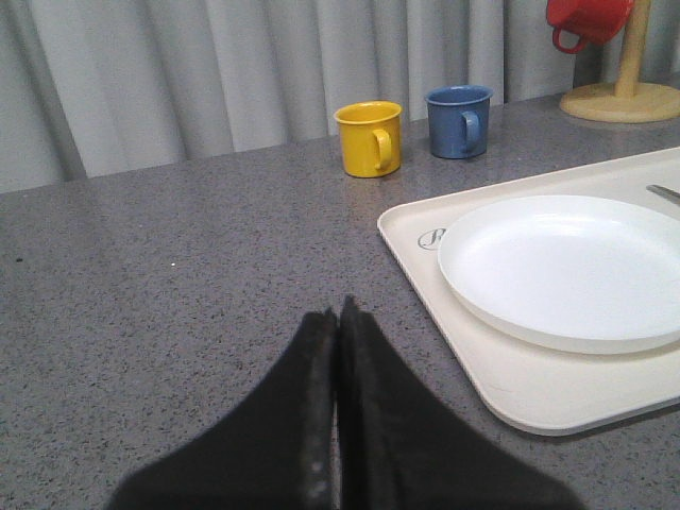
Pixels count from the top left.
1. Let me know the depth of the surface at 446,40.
roughly 29.2 inches
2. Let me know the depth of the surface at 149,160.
roughly 28.1 inches
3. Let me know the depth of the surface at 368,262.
roughly 17.2 inches
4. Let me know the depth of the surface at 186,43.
roughly 26.5 inches
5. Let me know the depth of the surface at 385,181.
roughly 23.1 inches
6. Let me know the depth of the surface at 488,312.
roughly 13.2 inches
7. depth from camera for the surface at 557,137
roughly 25.3 inches
